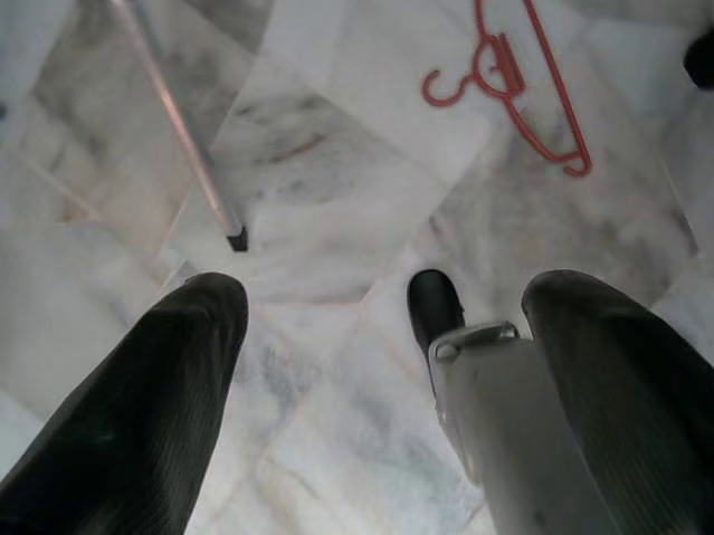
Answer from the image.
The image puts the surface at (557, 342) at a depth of 9 centimetres.
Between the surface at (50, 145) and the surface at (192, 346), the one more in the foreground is the surface at (192, 346).
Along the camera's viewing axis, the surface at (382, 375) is 63 centimetres out.
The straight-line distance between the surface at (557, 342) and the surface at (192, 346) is 7 centimetres.
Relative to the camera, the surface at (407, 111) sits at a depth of 64 centimetres.
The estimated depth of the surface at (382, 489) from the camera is 63 centimetres.
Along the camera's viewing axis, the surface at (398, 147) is 64 centimetres out.
